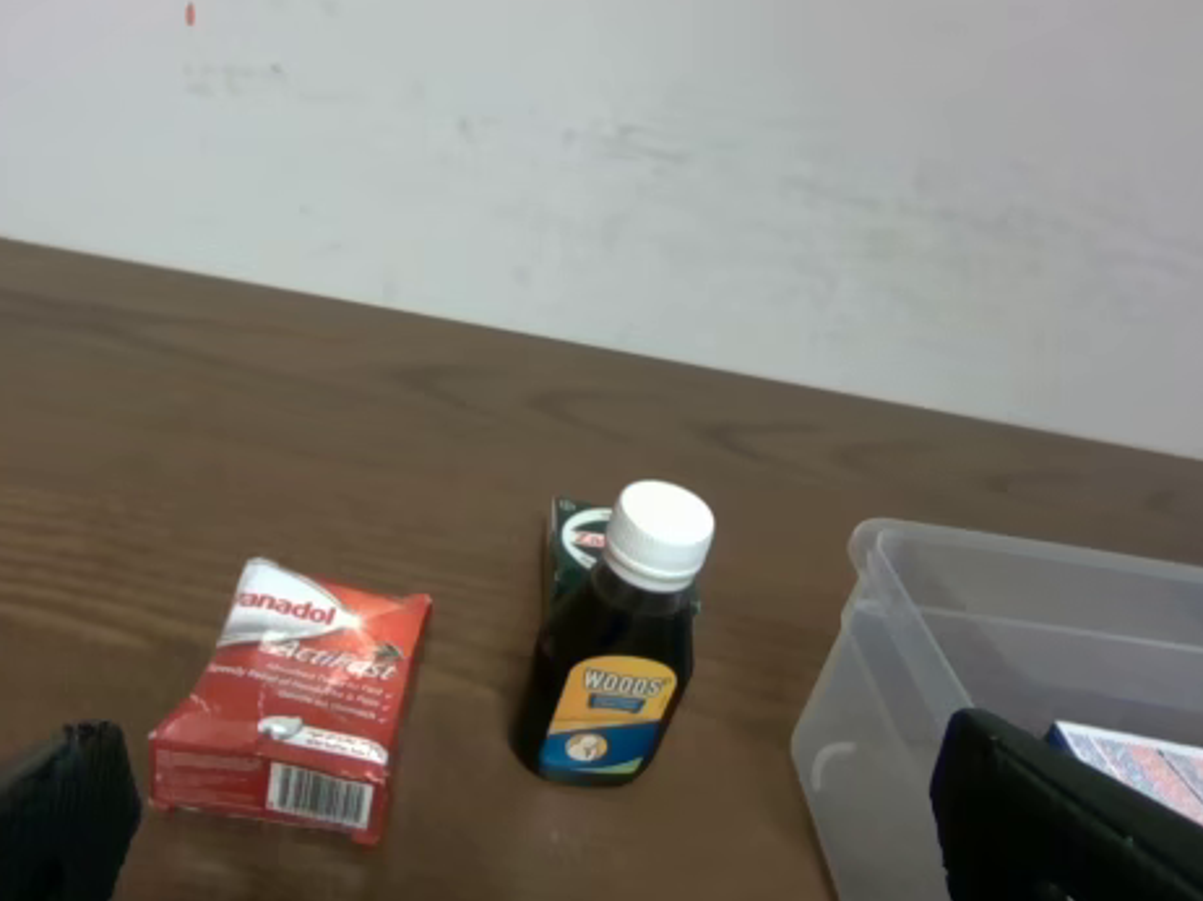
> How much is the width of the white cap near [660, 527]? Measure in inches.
~1.2in
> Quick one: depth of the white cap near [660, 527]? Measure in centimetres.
~24.5cm
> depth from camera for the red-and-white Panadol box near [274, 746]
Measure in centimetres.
~24.5cm
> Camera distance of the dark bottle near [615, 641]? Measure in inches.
~10.2in
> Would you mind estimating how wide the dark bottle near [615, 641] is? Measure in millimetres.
~48mm
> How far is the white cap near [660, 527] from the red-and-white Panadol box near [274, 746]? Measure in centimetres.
~12.9cm
